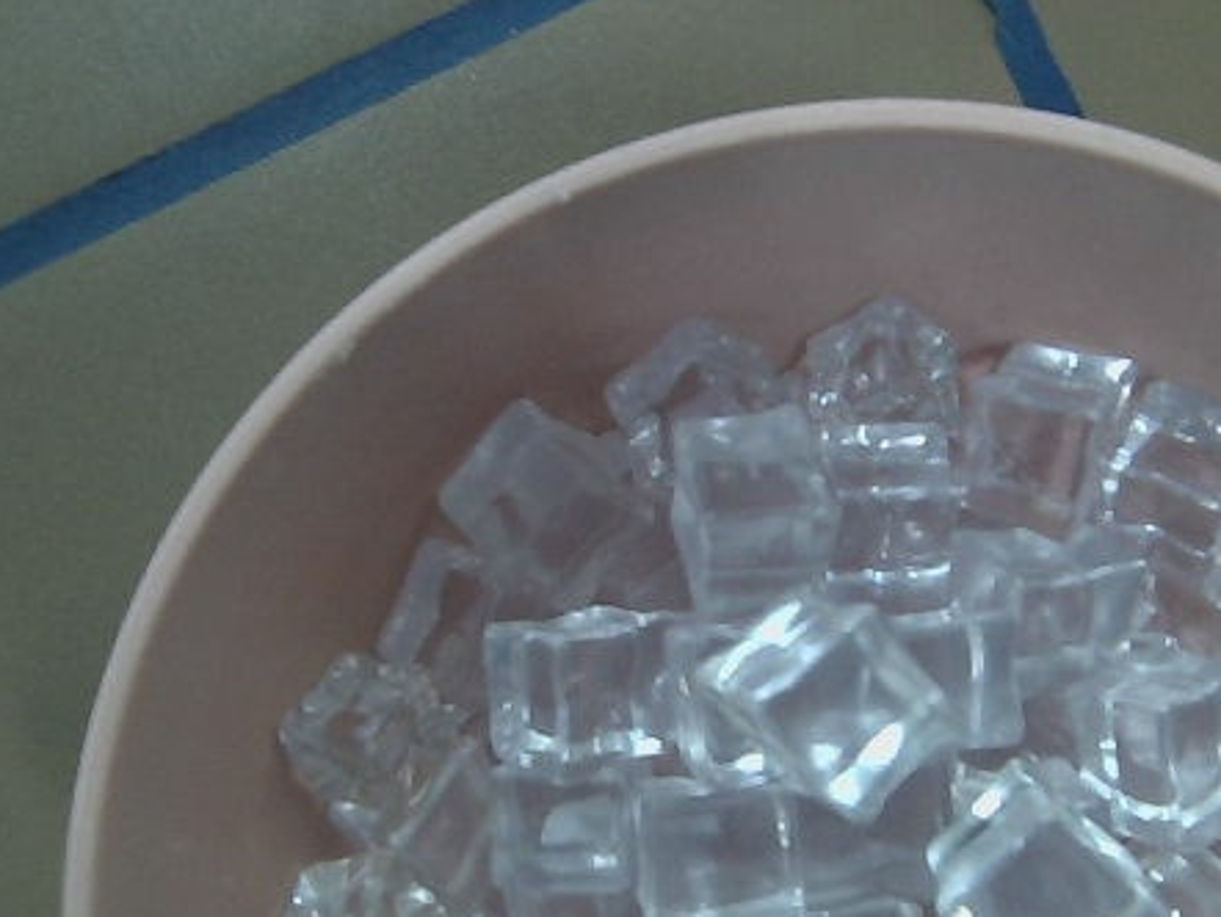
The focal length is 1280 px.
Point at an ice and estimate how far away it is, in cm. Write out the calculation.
Location: (821, 683)
Edges: (759, 622), (905, 777)
Span in pixels = sqrt((905 - 759)**2 + (777 - 622)**2) = 213 px
Real span ~ 2.8 cm
Depth = focal length * real span / span in pixels = 1280 * 2.8 / 213 = 16.8 cm
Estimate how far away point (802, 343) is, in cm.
20.5
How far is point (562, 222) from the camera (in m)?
0.157
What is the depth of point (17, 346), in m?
0.247
